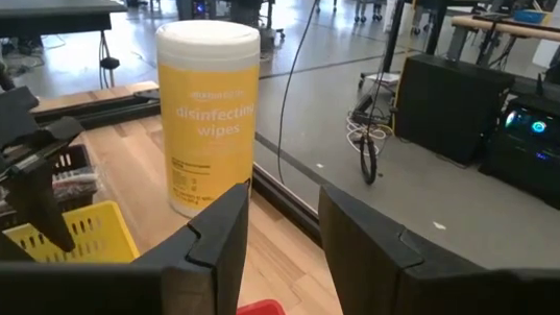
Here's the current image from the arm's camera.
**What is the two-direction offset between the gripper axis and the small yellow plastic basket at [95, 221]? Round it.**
18 cm left, then 14 cm down

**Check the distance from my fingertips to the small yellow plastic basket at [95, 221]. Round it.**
roughly 29 cm

